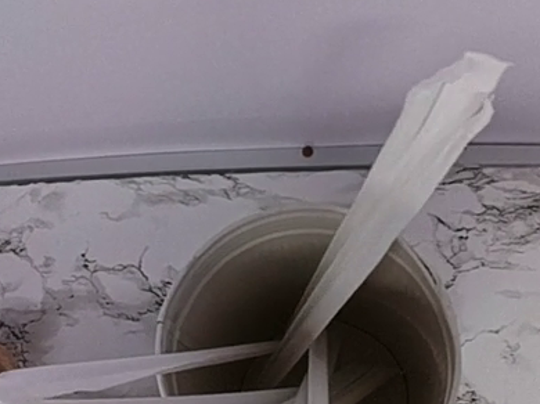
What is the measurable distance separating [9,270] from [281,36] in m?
0.291

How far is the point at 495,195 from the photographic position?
33.8 cm

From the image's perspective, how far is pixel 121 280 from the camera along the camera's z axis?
0.346 metres

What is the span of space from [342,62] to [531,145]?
0.613ft

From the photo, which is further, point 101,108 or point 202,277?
point 101,108

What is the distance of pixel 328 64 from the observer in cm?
32.4

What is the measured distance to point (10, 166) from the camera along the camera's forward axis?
0.432 meters

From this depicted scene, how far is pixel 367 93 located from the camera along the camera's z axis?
0.345 meters

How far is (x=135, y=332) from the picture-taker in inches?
12.70

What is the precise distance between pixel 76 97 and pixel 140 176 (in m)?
0.086

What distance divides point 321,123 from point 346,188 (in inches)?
2.29

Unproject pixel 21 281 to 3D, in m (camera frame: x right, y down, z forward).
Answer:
(-0.207, 0.065, 0.358)

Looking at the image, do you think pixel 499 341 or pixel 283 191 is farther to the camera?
pixel 283 191

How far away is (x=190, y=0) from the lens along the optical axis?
0.284 metres

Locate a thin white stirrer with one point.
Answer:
[320,386]

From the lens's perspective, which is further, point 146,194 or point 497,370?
point 146,194

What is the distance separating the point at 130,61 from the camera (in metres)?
0.331

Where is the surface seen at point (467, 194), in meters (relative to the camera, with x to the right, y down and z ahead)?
(0.150, -0.006, 0.342)
